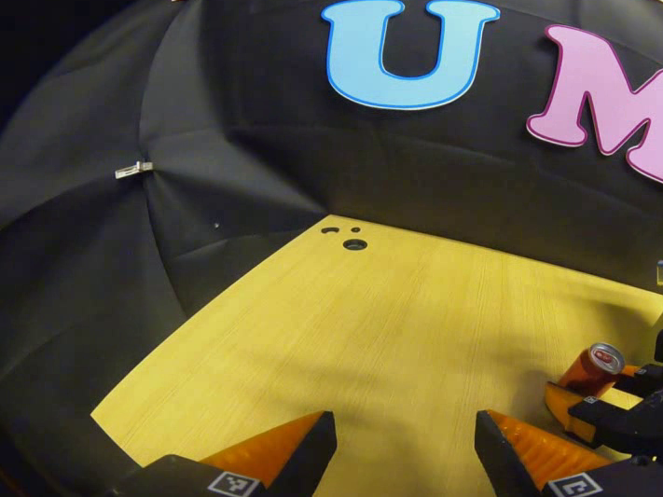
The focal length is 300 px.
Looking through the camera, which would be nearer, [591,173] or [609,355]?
[609,355]

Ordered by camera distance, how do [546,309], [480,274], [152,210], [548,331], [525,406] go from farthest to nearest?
[152,210], [480,274], [546,309], [548,331], [525,406]

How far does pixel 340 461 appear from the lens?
0.242 meters

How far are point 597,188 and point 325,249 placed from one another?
59.8cm

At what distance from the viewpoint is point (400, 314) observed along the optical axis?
461 millimetres

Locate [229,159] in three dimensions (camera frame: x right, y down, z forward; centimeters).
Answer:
(-26.6, -25.6, 70.3)

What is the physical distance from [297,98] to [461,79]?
1.099 feet

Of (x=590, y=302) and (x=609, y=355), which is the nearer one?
(x=609, y=355)

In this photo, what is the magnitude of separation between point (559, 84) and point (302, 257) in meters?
0.644

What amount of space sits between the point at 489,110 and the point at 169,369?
0.712 meters

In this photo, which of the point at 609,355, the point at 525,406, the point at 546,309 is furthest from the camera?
the point at 546,309

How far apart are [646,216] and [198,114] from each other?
1.061 metres

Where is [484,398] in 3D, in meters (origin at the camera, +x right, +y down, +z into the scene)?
(0.187, 0.216, 0.297)

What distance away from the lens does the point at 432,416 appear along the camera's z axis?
285 mm

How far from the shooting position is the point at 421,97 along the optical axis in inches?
18.83

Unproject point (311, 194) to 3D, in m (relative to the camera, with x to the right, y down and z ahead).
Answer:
(-0.053, -0.154, 0.742)

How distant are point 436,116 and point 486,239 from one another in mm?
329

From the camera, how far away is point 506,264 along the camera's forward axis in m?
0.596

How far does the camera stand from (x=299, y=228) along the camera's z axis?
0.807 meters

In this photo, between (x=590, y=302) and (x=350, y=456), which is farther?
(x=590, y=302)

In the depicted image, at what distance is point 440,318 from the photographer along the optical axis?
44.7cm

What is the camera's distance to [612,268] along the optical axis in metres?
0.471

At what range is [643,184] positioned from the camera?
0.330 meters
